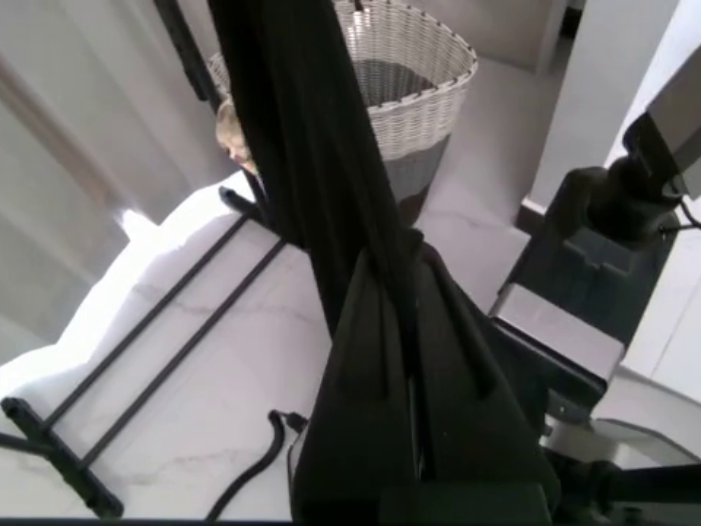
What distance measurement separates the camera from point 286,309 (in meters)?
1.165

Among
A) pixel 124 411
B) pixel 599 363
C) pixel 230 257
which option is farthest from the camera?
pixel 230 257

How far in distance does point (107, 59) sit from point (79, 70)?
0.211 ft

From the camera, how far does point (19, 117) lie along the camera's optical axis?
96.6 cm

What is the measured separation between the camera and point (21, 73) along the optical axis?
92.5 centimetres

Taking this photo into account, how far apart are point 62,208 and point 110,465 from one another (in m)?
0.596

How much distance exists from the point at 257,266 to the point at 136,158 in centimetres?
40.6

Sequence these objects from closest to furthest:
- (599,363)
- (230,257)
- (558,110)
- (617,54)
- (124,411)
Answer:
(599,363) < (617,54) < (558,110) < (124,411) < (230,257)

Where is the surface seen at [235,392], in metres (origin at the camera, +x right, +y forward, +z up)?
(-0.259, 1.066, -0.292)

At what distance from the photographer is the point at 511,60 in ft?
4.991

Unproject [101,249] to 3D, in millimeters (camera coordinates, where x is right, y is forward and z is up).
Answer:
(-654, 1241, 36)

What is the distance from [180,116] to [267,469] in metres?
0.888

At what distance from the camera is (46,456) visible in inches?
38.63

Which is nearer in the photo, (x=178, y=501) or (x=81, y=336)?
(x=178, y=501)

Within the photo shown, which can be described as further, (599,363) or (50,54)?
(50,54)

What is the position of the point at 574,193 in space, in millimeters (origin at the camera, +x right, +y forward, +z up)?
(286, 605, 89)

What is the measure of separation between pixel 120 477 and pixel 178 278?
19.03 inches

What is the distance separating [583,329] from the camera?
1.724 feet

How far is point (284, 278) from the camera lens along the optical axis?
1.214 m

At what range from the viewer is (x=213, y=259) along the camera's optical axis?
1.265m

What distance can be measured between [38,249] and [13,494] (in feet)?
1.755

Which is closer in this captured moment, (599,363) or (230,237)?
(599,363)

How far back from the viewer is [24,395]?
1114 mm
